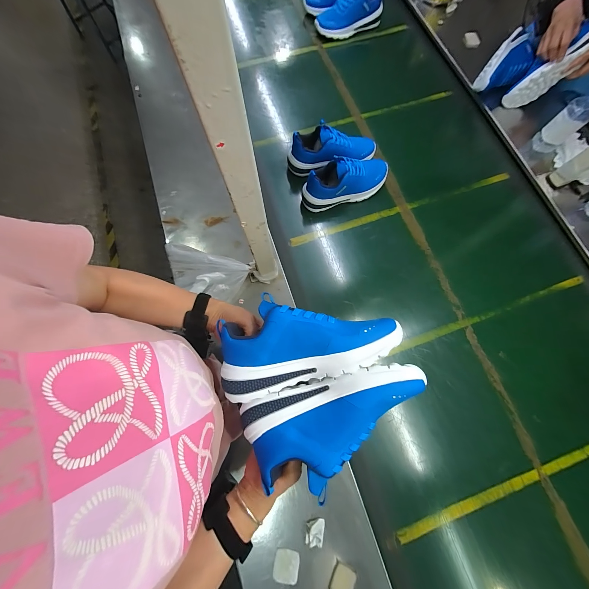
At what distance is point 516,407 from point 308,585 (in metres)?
0.58

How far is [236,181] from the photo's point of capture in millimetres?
290

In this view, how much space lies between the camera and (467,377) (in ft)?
1.96

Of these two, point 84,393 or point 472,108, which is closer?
point 84,393

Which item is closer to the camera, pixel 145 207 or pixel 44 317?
pixel 44 317

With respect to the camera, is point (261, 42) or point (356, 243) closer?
point (356, 243)

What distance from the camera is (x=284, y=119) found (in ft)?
2.71

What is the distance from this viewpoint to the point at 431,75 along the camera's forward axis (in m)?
0.98

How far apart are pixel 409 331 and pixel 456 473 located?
0.32 meters

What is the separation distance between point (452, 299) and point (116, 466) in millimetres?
724

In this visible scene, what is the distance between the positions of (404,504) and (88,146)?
250.9 cm

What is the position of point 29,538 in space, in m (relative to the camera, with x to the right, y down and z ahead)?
(-0.151, 0.139, 0.142)

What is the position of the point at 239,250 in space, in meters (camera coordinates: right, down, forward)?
(-0.145, -0.117, 0.659)

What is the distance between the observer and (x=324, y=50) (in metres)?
0.93

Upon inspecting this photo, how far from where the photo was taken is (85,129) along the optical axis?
173.7 centimetres

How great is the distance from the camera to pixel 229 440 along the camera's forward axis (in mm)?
422

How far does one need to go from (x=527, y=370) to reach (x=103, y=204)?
7.091ft

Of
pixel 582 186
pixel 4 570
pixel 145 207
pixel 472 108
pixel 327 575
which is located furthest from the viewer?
pixel 145 207

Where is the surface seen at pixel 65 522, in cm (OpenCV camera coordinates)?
(-14.6, 14.6, 15.8)

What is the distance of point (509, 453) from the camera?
0.56 metres

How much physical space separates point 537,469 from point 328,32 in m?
1.46

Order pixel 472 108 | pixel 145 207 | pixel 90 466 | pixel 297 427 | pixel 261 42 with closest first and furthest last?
pixel 90 466 < pixel 297 427 < pixel 472 108 < pixel 261 42 < pixel 145 207

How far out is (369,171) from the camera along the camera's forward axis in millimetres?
694
